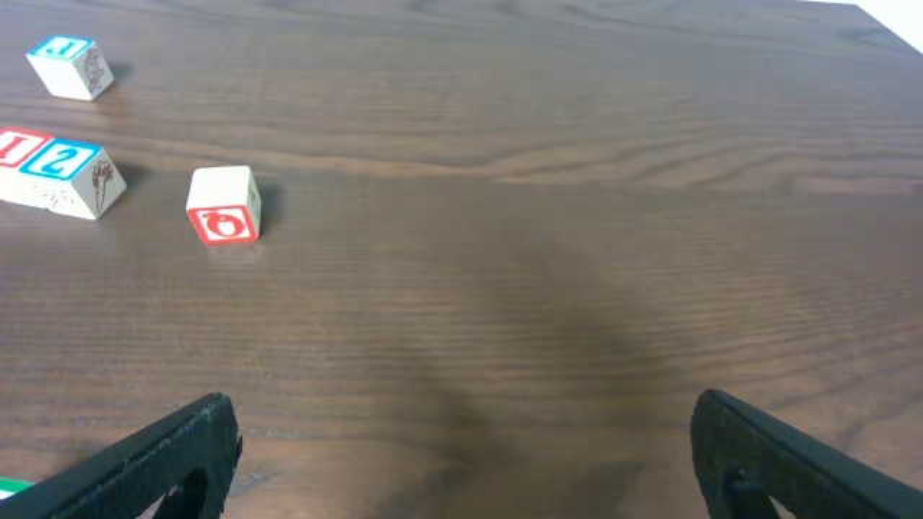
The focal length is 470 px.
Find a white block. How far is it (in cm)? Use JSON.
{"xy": [68, 64], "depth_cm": 31.0}
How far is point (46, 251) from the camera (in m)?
0.249
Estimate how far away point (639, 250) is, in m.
0.287
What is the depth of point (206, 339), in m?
0.226
